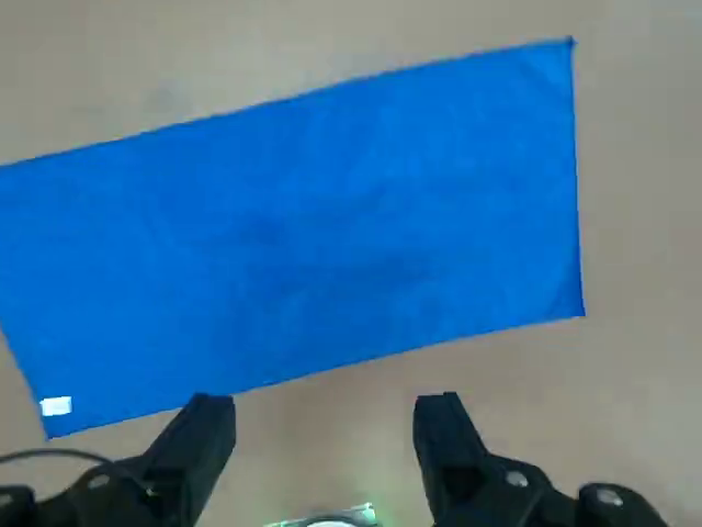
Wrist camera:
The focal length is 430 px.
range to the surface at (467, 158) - 20.0 inches
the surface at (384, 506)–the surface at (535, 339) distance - 13.7 inches
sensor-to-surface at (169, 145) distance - 18.9 inches
